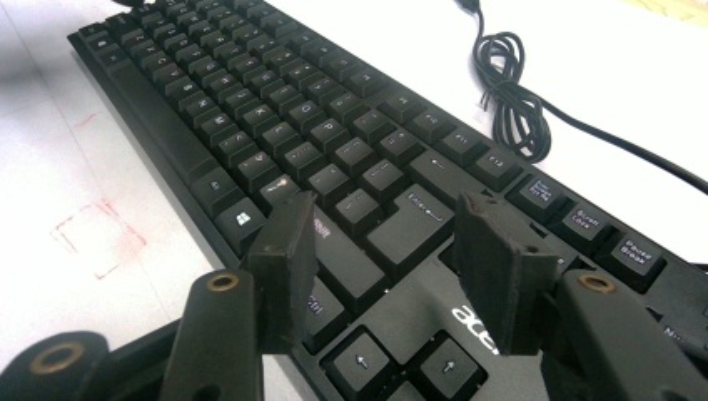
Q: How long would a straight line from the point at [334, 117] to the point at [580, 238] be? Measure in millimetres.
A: 121 millimetres
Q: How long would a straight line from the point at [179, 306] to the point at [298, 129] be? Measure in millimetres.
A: 96 millimetres
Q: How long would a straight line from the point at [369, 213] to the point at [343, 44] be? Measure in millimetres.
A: 167 millimetres
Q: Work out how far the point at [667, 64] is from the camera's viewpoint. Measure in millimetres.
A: 243 millimetres
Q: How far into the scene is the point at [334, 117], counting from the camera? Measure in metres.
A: 0.185 metres
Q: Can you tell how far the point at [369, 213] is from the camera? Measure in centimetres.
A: 14.5 centimetres
